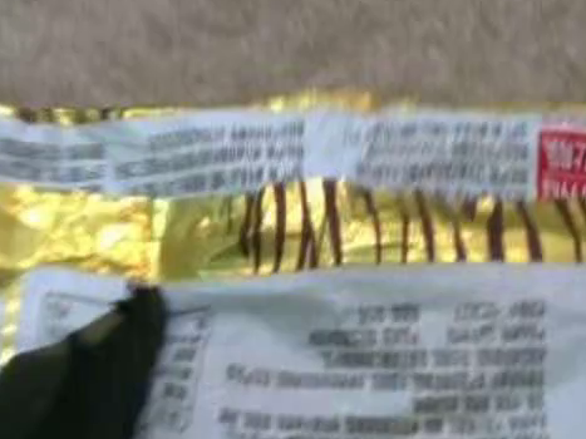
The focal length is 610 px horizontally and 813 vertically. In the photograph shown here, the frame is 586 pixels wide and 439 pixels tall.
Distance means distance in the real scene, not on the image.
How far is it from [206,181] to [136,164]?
1.6cm

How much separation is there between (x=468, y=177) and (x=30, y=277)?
0.298ft

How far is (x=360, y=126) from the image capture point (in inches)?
5.16

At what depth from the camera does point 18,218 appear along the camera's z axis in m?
0.14

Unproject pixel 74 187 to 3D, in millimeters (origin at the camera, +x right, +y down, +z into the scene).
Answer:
(-46, -5, 138)

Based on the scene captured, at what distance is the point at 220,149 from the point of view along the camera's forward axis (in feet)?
0.44

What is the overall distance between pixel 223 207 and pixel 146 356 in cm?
2.9

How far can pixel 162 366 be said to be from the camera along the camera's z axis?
12.1 cm

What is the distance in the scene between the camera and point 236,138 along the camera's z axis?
0.13 metres

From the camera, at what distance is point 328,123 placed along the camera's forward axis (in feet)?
0.43

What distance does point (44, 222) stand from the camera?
0.445 ft

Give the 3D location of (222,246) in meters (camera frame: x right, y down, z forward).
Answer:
(-0.014, 0.005, 0.129)

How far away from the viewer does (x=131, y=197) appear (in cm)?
13.6

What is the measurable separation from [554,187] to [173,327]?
3.17 inches

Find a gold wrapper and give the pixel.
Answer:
[287,339]
